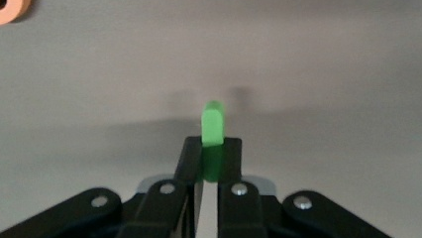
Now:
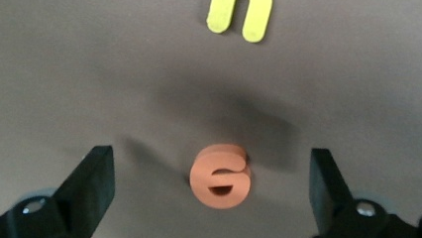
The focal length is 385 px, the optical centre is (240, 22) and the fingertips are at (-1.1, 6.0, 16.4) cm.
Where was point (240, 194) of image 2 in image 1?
[14, 7]
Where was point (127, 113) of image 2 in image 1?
out of view
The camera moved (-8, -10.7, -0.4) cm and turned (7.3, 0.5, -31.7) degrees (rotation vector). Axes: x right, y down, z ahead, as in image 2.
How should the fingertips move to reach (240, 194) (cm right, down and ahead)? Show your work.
Same point in image 1: (14, 7)
Lens distortion: small
Corrected for the turn = (14, 7) rotated by (-7.3, -0.5, 31.7) degrees = (42, -63)
Parallax in y = -63 - 194 = -257 px
Pixels from centre = -63 - 22 = -85 px
Depth = (focal length * move down - pixels from centre * move ahead) / parallax = (385 * (-10.7) - (-85) * (-0.4)) / (-257) = (-4119.5 - 34) / (-257) = -4153.5 / (-257) = 16.2 cm
Right of the camera = (x - centre x) * depth / focal length = (240 - 240) * 16.2 / 385 = 0.0 cm
Down from the camera = (y - centre y) * depth / focal length = (194 - 22) * 16.2 / 385 = 7.2 cm
From the fingertips = (right, down, depth) - fingertips = (0.0, 7.2, 16.2) - (-1.1, 6.0, 16.4) = (1.1, 1.2, -0.2) cm
Between the fingers? maybe
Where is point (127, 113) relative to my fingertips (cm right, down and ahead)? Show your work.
Same point in image 1: out of view, so can't triangulate
Depth by eye: about 16.6 cm
Right of the camera = (x - centre x) * depth / focal length = (127 - 240) * 16.6 / 385 = -4.9 cm
Down from the camera = (y - centre y) * depth / focal length = (113 - 22) * 16.6 / 385 = 3.9 cm
From the fingertips = (right, down, depth) - fingertips = (-4.9, 3.9, 16.6) - (-1.1, 6.0, 16.4) = (-3.8, -2.1, 0.2) cm
Between the fingers? no
